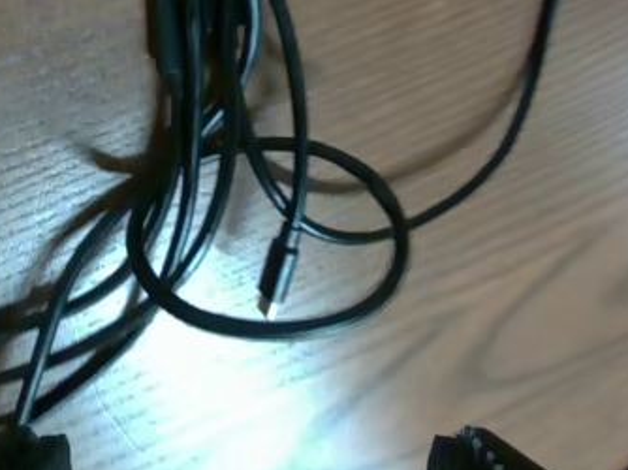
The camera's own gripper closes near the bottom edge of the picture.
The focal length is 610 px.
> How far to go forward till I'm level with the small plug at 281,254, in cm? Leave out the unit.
9.7
